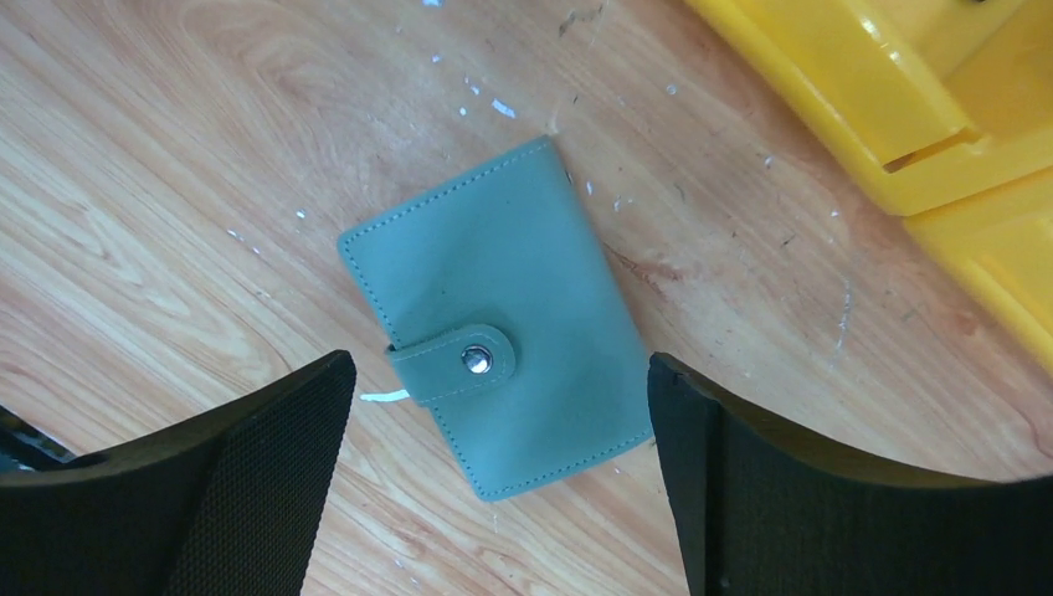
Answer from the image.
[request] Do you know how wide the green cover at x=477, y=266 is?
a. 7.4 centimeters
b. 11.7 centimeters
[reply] a
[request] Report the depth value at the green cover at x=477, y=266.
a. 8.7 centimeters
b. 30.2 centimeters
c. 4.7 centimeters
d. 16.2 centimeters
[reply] d
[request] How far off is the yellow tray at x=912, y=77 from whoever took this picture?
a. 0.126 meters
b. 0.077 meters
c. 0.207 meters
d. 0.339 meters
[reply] a
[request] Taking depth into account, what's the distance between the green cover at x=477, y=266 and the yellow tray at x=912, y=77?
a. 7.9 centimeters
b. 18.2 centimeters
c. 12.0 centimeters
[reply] c
